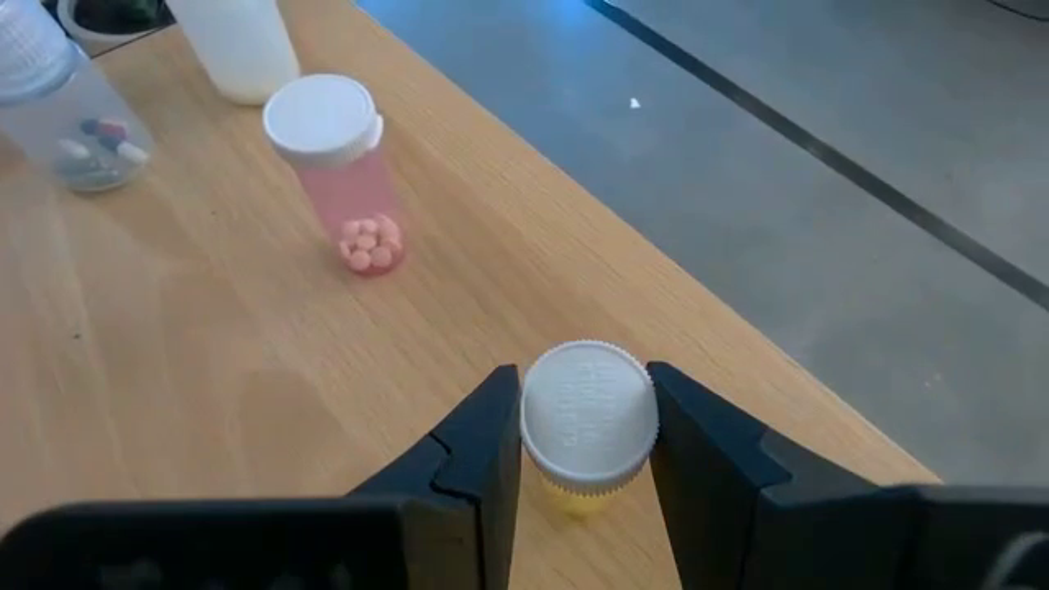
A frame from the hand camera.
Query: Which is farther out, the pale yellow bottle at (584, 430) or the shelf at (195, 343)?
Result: The shelf
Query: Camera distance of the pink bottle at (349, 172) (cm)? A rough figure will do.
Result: Approximately 13 cm
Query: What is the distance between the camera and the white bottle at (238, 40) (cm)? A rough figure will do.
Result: Approximately 19 cm
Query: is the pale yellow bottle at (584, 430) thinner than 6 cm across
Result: Yes
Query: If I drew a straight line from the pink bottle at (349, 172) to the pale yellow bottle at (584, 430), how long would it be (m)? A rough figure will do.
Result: Approximately 0.09 m
